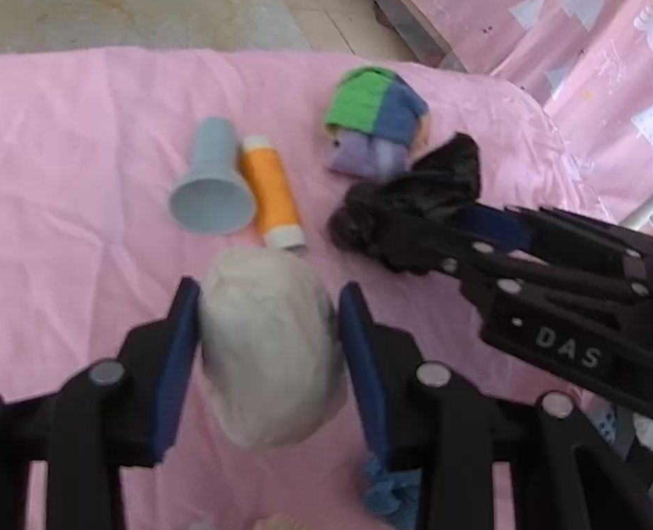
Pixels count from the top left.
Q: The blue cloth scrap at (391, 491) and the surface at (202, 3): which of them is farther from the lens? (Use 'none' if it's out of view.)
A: The surface at (202, 3).
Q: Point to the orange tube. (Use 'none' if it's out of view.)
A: (273, 192)
